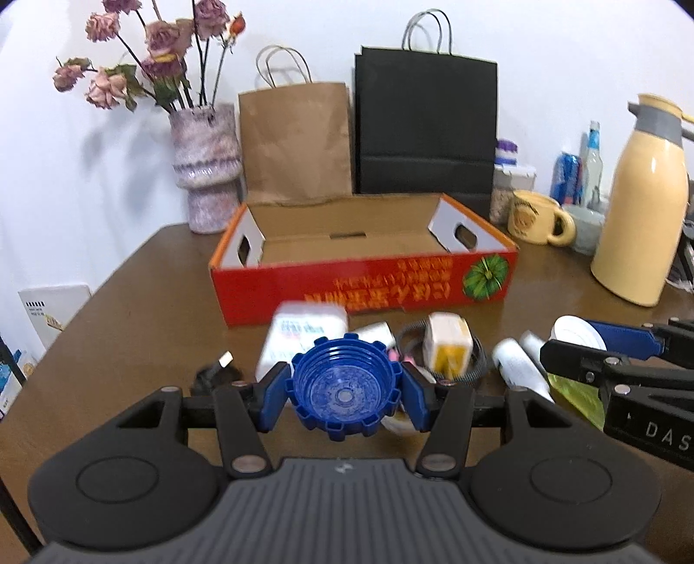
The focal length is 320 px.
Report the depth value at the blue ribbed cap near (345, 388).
I'd say 14.8cm.
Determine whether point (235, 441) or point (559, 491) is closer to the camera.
Should be point (559, 491).
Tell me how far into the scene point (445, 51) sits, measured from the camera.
It's about 52.5cm away.
